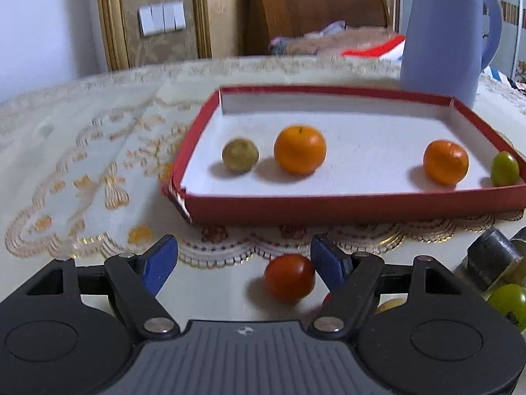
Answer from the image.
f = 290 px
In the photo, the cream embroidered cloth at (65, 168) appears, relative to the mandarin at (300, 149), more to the left.
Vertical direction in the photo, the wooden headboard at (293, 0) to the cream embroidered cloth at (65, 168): down.
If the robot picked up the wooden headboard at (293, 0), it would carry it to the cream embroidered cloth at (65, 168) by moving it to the left in the frame.
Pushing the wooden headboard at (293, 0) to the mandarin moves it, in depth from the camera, closer
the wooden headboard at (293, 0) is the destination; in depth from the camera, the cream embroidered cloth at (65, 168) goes farther
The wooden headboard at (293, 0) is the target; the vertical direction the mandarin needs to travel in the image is up.
